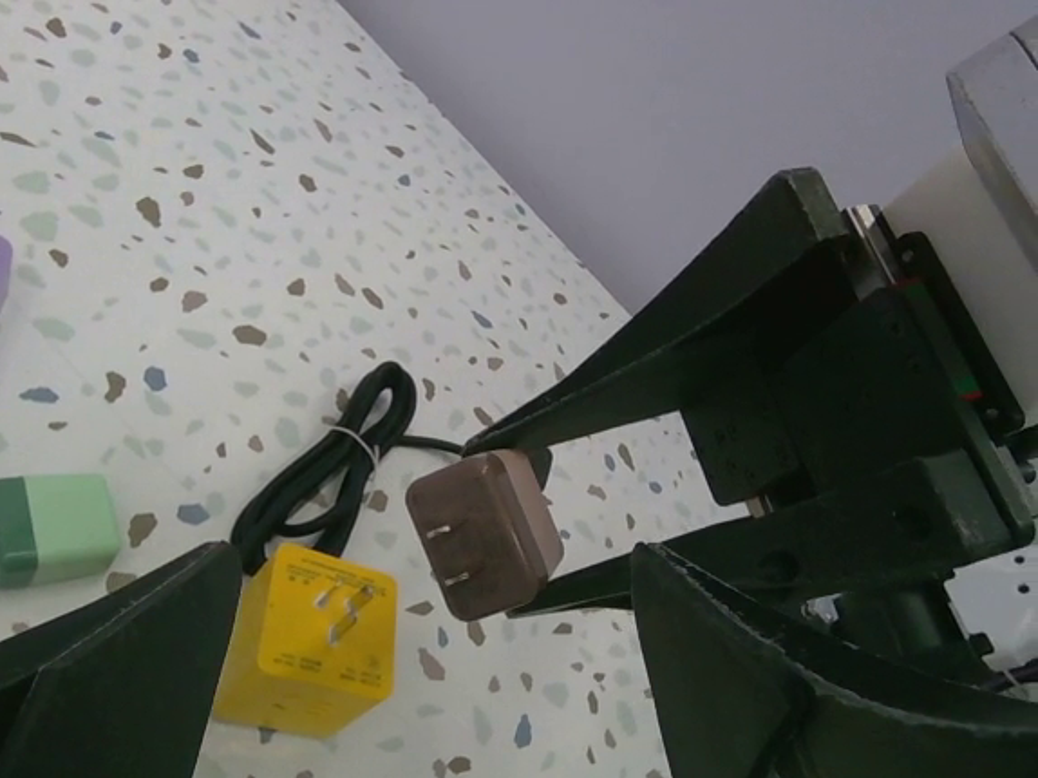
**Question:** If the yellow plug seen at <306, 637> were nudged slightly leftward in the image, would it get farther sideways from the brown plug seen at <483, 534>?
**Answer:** Yes

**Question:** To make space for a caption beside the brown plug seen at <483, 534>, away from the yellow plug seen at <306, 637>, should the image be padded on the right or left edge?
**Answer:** Right

